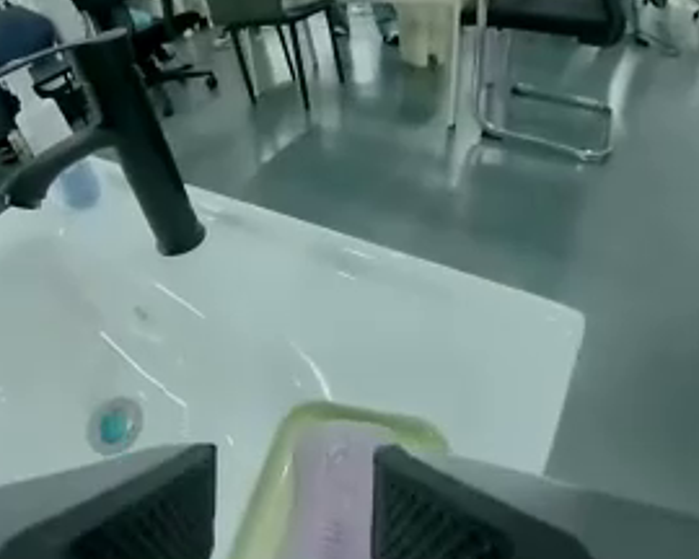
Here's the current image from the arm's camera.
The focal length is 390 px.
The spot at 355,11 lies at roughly 2.83 m from the camera.
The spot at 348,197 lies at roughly 1.22 m from the camera.
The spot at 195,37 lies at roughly 3.07 m from the camera.
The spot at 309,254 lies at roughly 0.29 m from the camera.
